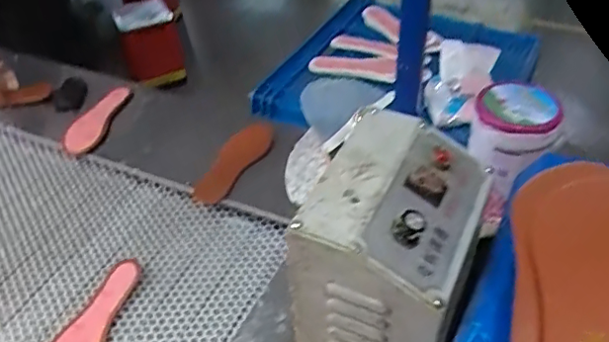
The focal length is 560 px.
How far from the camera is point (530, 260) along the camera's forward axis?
0.41 m

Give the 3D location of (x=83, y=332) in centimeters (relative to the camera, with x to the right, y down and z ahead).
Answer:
(-32.9, 24.1, 84.0)

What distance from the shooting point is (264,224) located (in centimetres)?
100.4

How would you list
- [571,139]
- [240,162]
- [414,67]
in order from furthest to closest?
[571,139], [240,162], [414,67]

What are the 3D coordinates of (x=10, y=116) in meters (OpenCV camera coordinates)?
(-0.675, -0.126, 1.292)

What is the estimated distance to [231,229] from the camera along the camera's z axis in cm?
99.5

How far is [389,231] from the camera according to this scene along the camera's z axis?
47.6 cm

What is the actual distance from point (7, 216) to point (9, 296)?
0.784 ft

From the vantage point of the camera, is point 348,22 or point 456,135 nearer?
point 456,135

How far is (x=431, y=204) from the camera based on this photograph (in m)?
0.51

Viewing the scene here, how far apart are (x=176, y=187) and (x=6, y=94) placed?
0.49 metres

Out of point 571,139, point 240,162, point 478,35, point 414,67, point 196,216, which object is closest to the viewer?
point 414,67

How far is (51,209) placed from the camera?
1.07 m

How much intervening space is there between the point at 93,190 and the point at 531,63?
3.292ft

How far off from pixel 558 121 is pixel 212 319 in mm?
611

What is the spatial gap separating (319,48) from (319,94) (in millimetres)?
213

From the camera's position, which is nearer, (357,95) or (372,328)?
(372,328)

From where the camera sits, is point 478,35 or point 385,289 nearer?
point 385,289

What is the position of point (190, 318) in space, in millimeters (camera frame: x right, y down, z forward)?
(-183, 237, 905)

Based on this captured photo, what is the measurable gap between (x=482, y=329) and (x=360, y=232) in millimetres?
121

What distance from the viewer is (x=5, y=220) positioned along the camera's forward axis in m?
1.11

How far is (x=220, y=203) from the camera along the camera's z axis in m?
1.01

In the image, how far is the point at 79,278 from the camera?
92.8 cm
